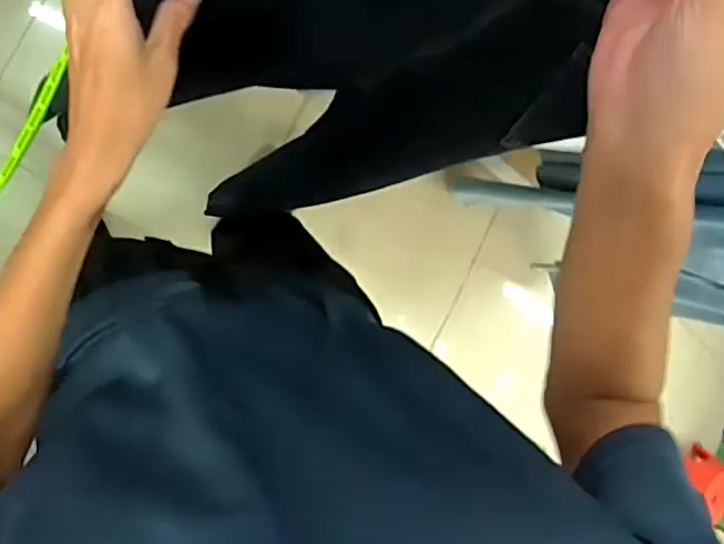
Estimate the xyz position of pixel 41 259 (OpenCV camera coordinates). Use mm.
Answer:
(-188, -7, 371)

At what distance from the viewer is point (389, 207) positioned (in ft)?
5.30

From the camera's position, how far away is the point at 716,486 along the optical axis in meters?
2.47

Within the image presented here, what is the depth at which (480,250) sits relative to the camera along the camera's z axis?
1903mm

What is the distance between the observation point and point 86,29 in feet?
1.22

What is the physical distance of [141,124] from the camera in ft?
1.26

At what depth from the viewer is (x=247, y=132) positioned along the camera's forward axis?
1.31 metres

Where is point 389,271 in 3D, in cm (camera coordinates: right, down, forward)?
(7.1, 0.0, 178.5)

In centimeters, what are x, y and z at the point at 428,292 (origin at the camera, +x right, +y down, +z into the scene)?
(18.9, 5.6, 192.0)

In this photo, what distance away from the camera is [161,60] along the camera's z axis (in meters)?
0.39

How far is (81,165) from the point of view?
1.220ft

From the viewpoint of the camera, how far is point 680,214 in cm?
26.2
